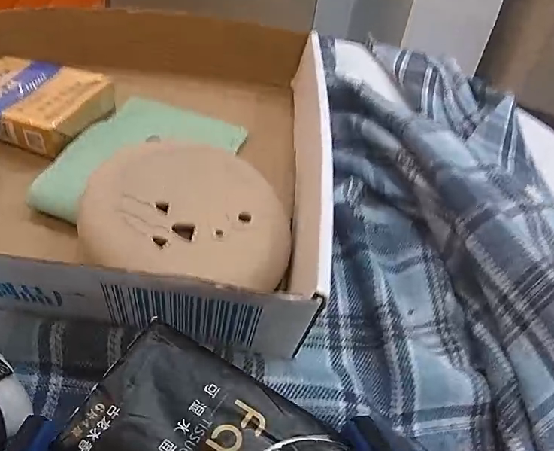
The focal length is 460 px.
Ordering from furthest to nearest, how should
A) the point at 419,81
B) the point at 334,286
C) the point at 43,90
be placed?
the point at 419,81
the point at 43,90
the point at 334,286

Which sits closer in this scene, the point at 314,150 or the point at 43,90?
the point at 314,150

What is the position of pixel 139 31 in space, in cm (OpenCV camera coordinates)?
(-7.6, -11.7, 24.9)

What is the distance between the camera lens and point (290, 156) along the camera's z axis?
0.230 m

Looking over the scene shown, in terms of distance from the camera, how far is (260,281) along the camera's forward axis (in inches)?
6.23

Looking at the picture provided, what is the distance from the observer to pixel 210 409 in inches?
3.94

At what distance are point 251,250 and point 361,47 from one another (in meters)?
0.269

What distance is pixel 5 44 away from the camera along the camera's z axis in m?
0.245

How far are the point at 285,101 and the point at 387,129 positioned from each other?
2.56 inches

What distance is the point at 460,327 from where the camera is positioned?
0.178 meters

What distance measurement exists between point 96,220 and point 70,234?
3.3 cm

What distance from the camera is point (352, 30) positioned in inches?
57.02

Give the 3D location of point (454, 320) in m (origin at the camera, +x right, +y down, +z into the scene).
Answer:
(0.075, 0.036, 0.179)

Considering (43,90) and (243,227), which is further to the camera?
(43,90)

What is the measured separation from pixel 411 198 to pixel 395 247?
0.088ft

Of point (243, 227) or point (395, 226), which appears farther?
point (395, 226)

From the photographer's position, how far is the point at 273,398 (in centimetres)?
10.5

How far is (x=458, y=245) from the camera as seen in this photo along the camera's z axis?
0.186 meters

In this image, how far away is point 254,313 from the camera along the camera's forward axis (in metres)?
0.133

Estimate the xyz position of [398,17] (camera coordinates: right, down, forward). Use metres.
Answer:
(0.328, -0.543, 1.091)

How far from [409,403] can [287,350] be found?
47 millimetres

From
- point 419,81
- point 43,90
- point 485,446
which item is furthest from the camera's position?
point 419,81

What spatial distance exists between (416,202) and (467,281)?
0.045 m
